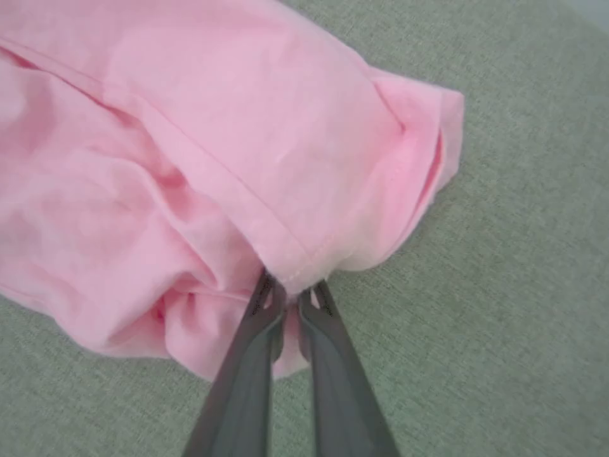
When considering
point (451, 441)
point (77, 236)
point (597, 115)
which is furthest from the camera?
point (597, 115)

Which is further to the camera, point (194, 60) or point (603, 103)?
point (603, 103)

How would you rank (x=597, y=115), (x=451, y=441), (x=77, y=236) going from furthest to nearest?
1. (x=597, y=115)
2. (x=451, y=441)
3. (x=77, y=236)

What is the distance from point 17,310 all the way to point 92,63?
10.3cm

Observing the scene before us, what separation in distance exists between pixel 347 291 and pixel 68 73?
139 millimetres

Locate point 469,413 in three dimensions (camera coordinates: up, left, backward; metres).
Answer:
(-0.077, -0.069, -0.131)

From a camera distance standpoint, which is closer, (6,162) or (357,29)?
(6,162)

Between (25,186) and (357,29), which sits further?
(357,29)

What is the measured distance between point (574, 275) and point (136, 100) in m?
0.200

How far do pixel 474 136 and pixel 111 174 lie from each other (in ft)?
0.508

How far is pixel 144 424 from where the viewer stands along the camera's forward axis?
0.118m

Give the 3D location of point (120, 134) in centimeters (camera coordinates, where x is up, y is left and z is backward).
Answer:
(3.4, 6.7, -11.0)

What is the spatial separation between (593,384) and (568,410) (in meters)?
0.017

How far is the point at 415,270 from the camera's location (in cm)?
13.6

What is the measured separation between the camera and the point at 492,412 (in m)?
0.132

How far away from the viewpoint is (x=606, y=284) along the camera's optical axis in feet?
0.480

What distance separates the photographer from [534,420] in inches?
5.27

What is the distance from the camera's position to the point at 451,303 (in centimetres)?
13.6

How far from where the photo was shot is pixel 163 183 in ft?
0.352

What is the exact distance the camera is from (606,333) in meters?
0.143

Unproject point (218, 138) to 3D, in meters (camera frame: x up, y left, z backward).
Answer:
(0.030, 0.028, -0.102)

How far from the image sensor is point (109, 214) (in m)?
0.105

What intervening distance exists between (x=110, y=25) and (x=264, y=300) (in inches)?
4.77
